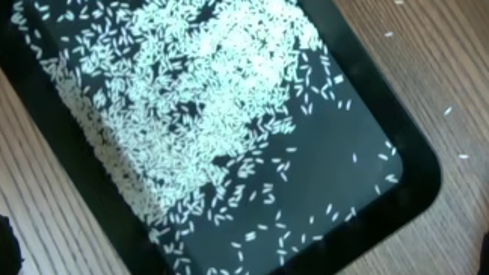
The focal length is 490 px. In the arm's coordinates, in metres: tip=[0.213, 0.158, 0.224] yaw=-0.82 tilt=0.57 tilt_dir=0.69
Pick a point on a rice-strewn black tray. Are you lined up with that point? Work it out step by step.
Rice-strewn black tray: pixel (334, 180)
Going straight down, the gripper lands at: (235, 158)
Gap right in the picture ≈ 0.065 m
Gap up in the picture ≈ -0.014 m
Picture right, in the arm's axes = (cos(yaw), sin(yaw)) = (cos(-0.82), sin(-0.82)) = (0.682, -0.731)
Picture up, in the arm's axes = (-sin(yaw), cos(yaw)) = (0.731, 0.682)
Move = gap right × picture right + gap up × picture up = 0.065 × (0.682, -0.731) + (-0.014) × (0.731, 0.682) = (0.034, -0.057) m
Target = tip + move = (0.213, 0.158) + (0.034, -0.057) = (0.247, 0.101) m
Length of the move = √(0.034² + (-0.057)²) = 0.066 m
Lined up (within 0.02 m)? 0.066 ≥ 0.02, so no
